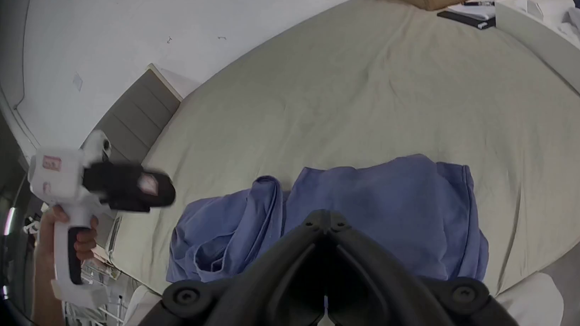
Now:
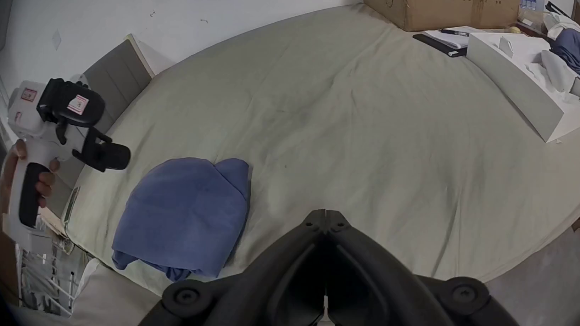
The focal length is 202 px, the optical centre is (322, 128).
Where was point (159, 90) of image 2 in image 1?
[189, 113]
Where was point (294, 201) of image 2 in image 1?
hidden
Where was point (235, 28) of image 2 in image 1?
[254, 39]
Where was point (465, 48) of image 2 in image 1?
[493, 18]
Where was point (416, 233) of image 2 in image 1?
[483, 226]
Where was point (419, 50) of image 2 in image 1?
[448, 28]
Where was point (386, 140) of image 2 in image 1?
[437, 128]
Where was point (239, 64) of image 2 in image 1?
[266, 73]
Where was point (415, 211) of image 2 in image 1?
[479, 201]
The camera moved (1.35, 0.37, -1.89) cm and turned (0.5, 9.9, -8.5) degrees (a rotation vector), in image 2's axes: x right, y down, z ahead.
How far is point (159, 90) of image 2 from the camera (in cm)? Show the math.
In image 1: (189, 113)
Lens distortion: too large to triangulate
Estimated depth ≈ 74.5 cm
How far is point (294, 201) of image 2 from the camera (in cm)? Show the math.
In image 1: hidden, so can't triangulate
Estimated depth ≈ 23.2 cm
